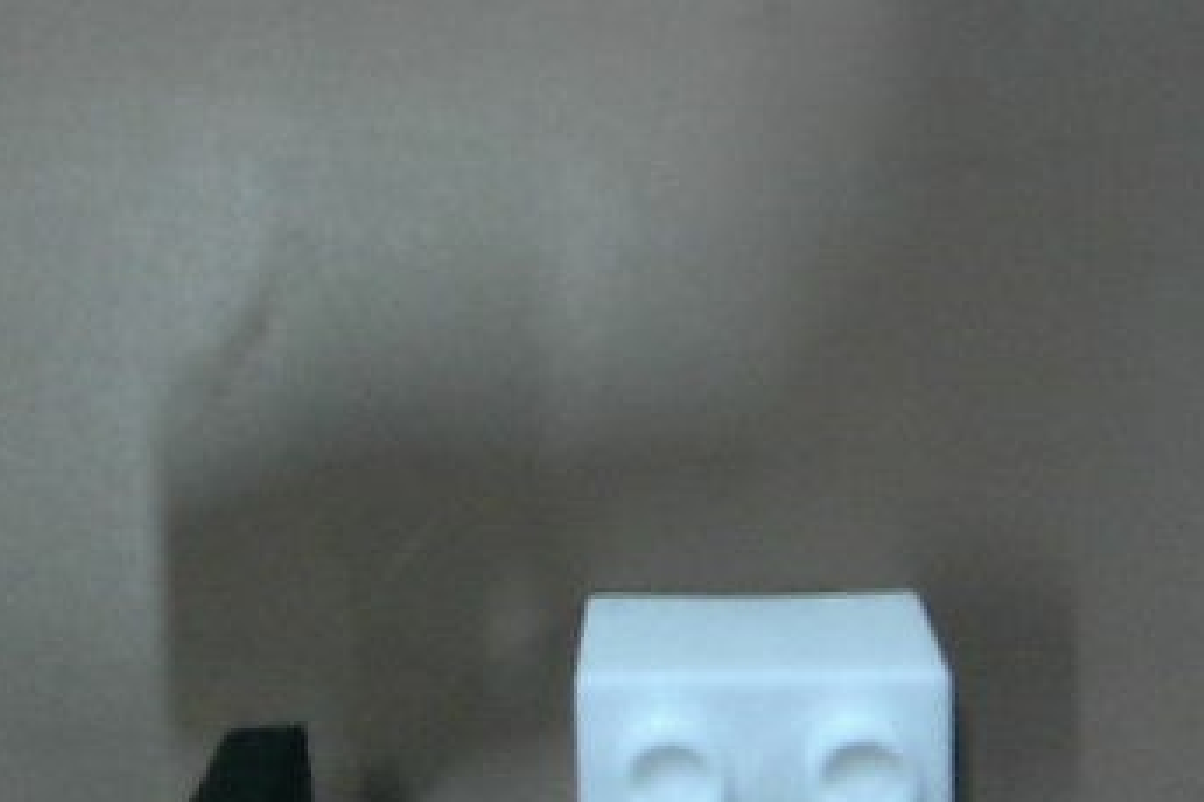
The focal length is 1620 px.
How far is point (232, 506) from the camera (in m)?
0.159
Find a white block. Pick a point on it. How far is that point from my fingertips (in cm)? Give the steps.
Where the fingertips would meet: pixel (785, 750), depth ≈ 16.0 cm
White block: pixel (764, 740), depth ≈ 14.1 cm
Forward = object depth - fingertip depth = 14.1 - 16.0 = -1.9 cm
Right of the fingertips ≈ -0.3 cm
Down from the fingertips ≈ -0.8 cm
Total distance = √(forward² + right² + down²) = √((-1.9)² + (-0.3)² + (-0.8)²) = 2.1 cm
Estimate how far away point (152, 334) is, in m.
0.157
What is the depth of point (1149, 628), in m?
0.159
